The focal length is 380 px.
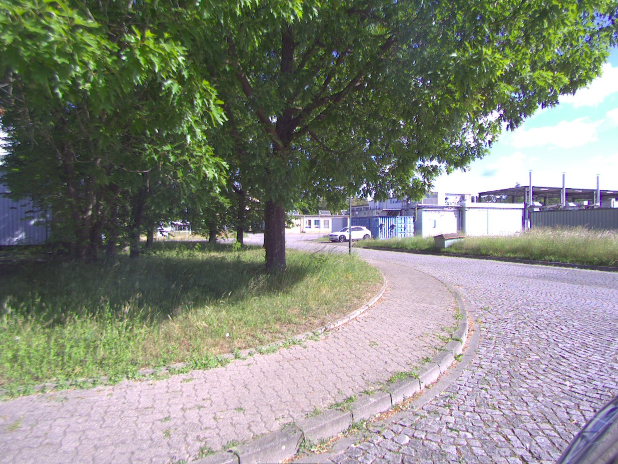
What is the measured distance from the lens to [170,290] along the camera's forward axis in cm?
666

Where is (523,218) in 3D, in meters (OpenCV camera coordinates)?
(27.41, -1.69, 50.02)

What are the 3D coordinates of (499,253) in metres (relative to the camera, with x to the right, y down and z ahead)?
(9.69, 1.07, 19.93)

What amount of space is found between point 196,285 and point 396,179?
192 inches

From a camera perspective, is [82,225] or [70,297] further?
[82,225]

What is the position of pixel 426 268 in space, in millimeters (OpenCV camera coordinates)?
(4421, 1315, 14665)

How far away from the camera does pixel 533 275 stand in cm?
1197

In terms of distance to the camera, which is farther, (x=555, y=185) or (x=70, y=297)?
(x=555, y=185)

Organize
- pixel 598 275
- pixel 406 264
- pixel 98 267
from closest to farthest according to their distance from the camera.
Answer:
1. pixel 98 267
2. pixel 598 275
3. pixel 406 264

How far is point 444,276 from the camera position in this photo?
40.5 ft

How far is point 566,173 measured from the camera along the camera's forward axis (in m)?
58.2

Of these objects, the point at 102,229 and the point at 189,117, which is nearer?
the point at 189,117

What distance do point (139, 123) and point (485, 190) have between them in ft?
218

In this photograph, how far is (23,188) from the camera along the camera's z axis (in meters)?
10.6

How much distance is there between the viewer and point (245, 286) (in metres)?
7.62

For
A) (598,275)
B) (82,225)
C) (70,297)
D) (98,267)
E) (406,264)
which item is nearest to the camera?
(70,297)

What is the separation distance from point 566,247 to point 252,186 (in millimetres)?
17374

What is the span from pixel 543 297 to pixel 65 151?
12.1 m

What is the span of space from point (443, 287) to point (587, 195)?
7370cm

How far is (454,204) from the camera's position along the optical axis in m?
46.5

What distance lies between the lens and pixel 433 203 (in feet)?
148

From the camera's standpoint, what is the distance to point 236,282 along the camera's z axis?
6.86 meters

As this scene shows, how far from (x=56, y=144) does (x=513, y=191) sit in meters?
63.4
